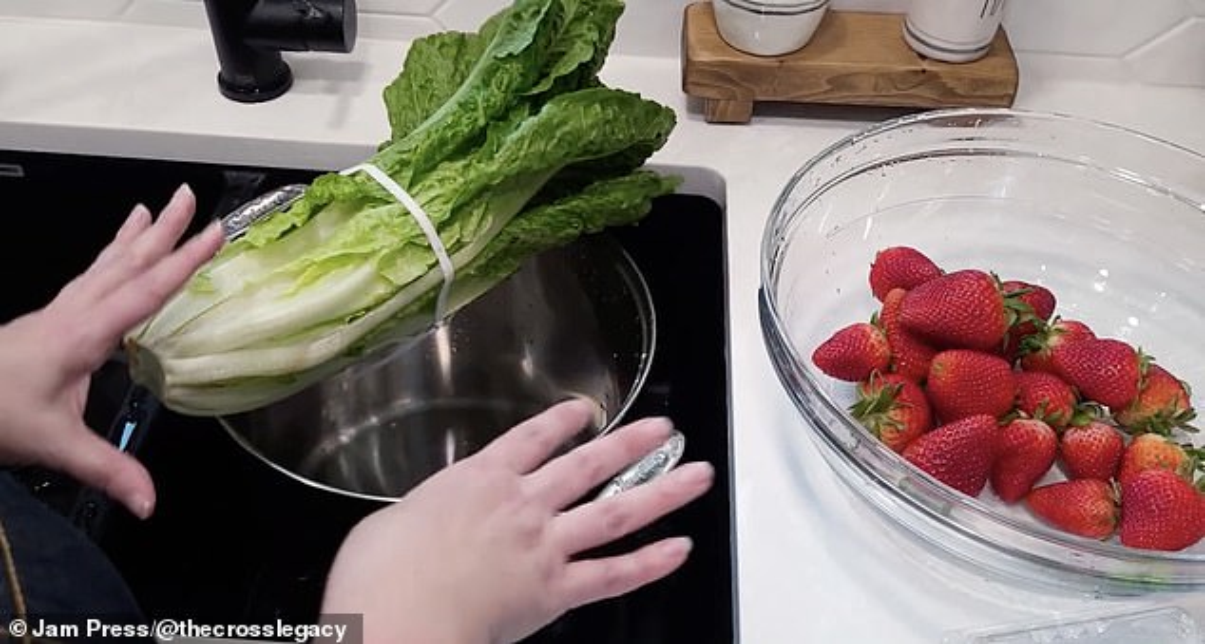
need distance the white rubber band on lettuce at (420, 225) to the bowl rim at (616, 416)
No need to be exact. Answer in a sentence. The distance of the white rubber band on lettuce at (420, 225) from the bowl rim at (616, 416) is about 13 cm.
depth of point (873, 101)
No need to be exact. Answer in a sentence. Point (873, 101) appears at a camera distance of 101 cm.
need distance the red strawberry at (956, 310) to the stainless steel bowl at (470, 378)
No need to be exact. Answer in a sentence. The distance from the red strawberry at (956, 310) to the stainless steel bowl at (470, 378) is 27 cm.
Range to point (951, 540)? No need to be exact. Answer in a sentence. The z-distance from the camera to point (951, 540) is 81 cm.
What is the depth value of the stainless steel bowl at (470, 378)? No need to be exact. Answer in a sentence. Along the camera's viewing axis, the stainless steel bowl at (470, 378) is 99 cm out.
